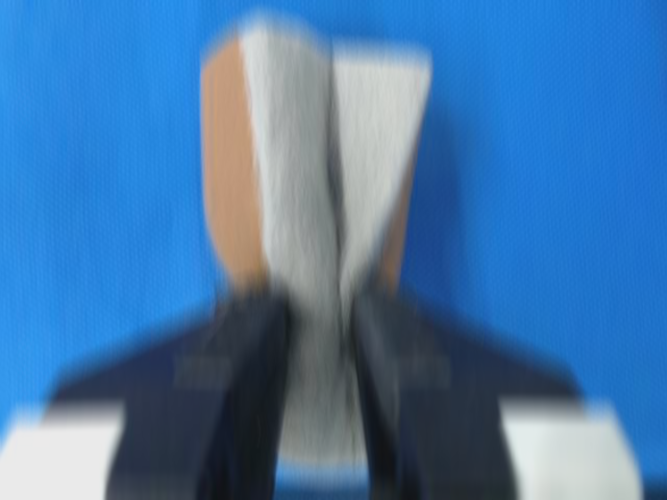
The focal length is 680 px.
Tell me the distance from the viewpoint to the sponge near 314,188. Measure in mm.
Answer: 150
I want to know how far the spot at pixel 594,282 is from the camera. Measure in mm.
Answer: 184
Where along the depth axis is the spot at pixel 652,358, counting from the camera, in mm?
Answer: 184
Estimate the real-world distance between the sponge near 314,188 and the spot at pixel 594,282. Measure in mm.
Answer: 86
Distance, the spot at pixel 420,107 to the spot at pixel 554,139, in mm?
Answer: 51
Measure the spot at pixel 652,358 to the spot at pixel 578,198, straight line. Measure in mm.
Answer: 48
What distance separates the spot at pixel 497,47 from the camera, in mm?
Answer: 187
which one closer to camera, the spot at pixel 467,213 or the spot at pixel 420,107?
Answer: spot at pixel 420,107
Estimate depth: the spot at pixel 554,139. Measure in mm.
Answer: 186
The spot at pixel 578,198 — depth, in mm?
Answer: 185
